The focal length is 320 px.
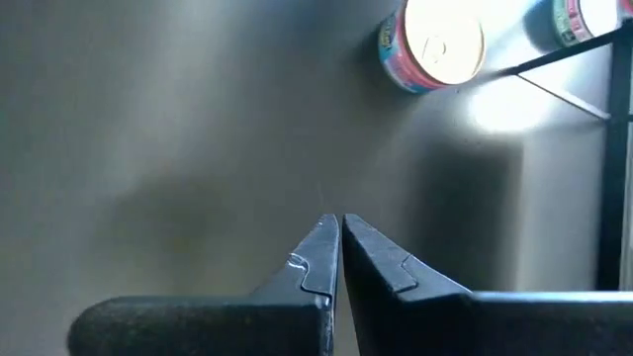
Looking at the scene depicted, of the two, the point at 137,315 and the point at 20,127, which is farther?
the point at 20,127

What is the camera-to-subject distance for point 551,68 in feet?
1.273

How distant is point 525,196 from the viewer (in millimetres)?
356

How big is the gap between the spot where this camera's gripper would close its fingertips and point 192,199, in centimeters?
14.3

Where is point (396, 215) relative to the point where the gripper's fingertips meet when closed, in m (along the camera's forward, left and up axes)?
(0.174, -0.060, -0.014)

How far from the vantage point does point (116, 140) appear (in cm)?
20.0

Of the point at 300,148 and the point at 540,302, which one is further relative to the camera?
the point at 300,148

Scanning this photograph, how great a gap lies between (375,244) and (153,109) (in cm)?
18.9

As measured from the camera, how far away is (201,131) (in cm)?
22.2

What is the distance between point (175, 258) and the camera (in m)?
0.211

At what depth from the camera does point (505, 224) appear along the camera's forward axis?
0.341 m

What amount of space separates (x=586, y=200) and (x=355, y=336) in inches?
14.08

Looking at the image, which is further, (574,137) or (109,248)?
(574,137)

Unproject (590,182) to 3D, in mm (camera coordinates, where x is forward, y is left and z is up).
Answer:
(411, -357, -5)

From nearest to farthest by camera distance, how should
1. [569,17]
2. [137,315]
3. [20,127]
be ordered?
[137,315] < [20,127] < [569,17]

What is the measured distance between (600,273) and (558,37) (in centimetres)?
30.2

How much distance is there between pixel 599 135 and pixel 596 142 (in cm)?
1.2

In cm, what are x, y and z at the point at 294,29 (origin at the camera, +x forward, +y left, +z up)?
(25.3, 1.7, 11.8)

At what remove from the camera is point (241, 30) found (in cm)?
23.6

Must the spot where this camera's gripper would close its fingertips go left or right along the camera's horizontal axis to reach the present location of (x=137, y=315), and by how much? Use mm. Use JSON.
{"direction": "left", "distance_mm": 29}

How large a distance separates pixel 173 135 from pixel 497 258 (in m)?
0.330

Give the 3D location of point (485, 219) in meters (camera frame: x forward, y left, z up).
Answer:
(0.329, -0.175, -0.042)

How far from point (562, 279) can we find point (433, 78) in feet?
1.003

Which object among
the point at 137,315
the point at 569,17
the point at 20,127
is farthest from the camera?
the point at 569,17

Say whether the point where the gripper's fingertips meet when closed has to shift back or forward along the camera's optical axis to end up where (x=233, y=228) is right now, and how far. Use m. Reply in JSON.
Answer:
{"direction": "forward", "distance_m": 0.118}

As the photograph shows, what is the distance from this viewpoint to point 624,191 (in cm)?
41.3

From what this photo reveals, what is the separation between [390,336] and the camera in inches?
2.48
